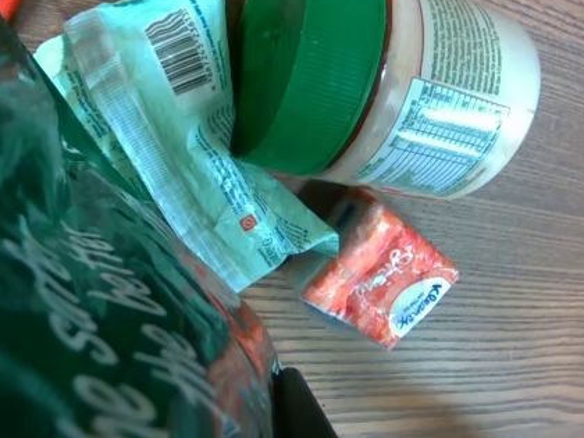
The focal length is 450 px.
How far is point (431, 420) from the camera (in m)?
0.321
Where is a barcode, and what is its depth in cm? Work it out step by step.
Pixel: (170, 31)
Edges: (165, 17), (196, 87)
Size in the image = sqrt((196 - 165)^2 + (87 - 17)^2) = 77 px
Actual size ≈ 2.2 cm
Distance = focal length * actual size / size in the image = 450 * 2.2 / 77 = 12.9 cm
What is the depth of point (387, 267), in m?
0.207
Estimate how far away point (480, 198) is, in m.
0.234
